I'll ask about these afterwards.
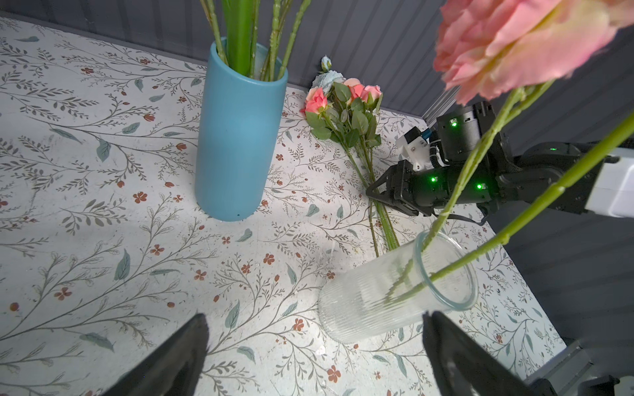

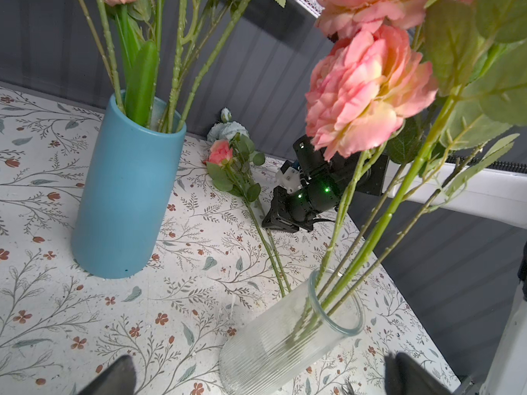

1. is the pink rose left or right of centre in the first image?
right
